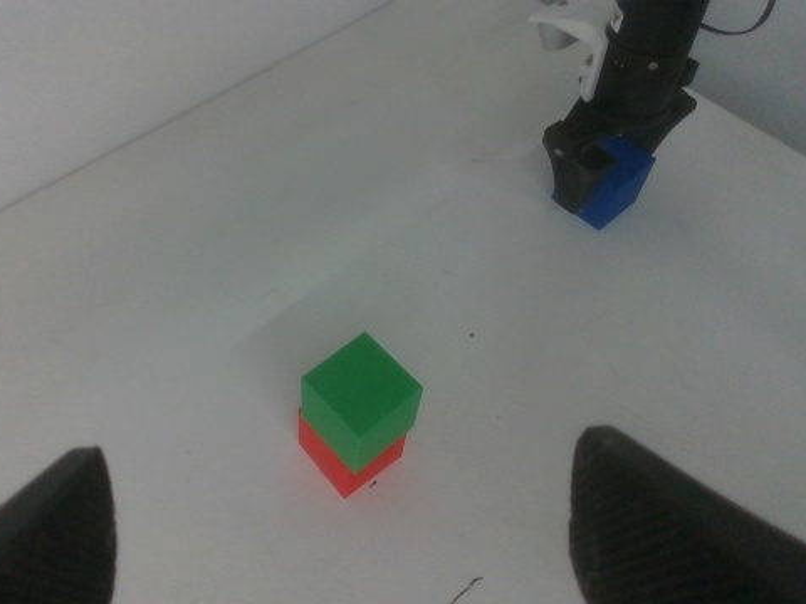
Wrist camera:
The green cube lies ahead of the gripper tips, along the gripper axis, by 277 millimeters.
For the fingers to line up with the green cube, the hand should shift 16 millimeters right.
